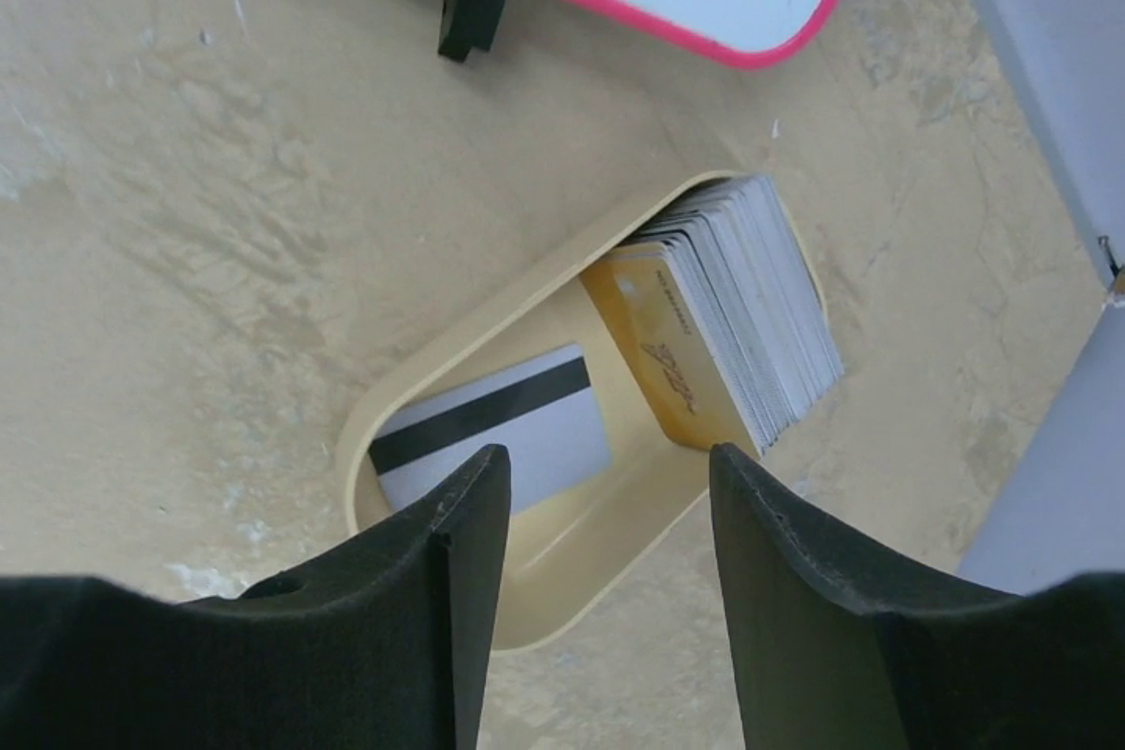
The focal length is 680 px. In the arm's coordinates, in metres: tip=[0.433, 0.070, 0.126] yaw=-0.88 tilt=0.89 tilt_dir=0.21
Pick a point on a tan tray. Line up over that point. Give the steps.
Tan tray: pixel (577, 538)
Spot straight below the gripper: (459, 393)
Gap right in the picture ≈ 0.046 m
Gap up in the picture ≈ -0.063 m
Picture right, in the arm's axes = (cos(yaw), sin(yaw)) = (cos(-0.88), sin(-0.88)) = (0.637, -0.771)
Picture up, in the arm's axes = (-sin(yaw), cos(yaw)) = (0.771, 0.637)
Move = gap right × picture right + gap up × picture up = 0.046 × (0.637, -0.771) + (-0.063) × (0.771, 0.637) = (-0.019, -0.076) m
Target = tip + move = (0.433, 0.070) + (-0.019, -0.076) = (0.414, -0.006) m
Distance to move = √((-0.019)² + (-0.076)²) = 0.078 m
Lined up before the move (within 0.02 m)? 0.078 ≥ 0.02, so no
